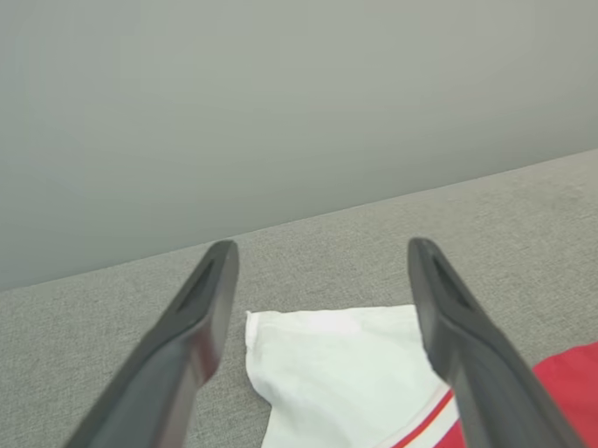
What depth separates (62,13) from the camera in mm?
364

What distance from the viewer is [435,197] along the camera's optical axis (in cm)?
39.0

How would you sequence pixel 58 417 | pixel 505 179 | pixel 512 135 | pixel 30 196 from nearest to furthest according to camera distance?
1. pixel 58 417
2. pixel 505 179
3. pixel 30 196
4. pixel 512 135

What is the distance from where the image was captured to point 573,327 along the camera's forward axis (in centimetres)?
26.4

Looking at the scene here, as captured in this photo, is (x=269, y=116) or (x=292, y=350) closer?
(x=292, y=350)

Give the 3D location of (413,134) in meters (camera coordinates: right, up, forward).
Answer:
(0.150, 0.118, 0.557)

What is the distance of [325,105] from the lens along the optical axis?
1.620 feet

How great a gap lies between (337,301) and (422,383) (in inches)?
3.00

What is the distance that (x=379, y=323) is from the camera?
265 mm

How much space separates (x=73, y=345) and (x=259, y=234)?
158 mm

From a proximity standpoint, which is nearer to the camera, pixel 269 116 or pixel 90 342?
pixel 90 342

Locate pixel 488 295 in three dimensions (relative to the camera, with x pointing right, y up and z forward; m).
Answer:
(0.128, -0.048, 0.285)

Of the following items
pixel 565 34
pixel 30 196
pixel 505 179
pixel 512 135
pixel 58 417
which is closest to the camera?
pixel 58 417

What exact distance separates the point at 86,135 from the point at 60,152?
0.035 metres

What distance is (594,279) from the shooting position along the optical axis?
297 millimetres

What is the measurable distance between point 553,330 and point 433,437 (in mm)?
116

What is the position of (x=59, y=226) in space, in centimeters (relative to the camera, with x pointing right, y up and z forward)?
(-28.0, -0.2, 49.9)

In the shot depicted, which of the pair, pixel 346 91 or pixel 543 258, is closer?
pixel 543 258

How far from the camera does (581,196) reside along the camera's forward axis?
38.6 centimetres

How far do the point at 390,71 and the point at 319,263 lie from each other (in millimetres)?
285

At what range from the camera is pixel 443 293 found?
0.087m

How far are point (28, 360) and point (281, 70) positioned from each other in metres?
0.347

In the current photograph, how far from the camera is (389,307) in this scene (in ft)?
0.906
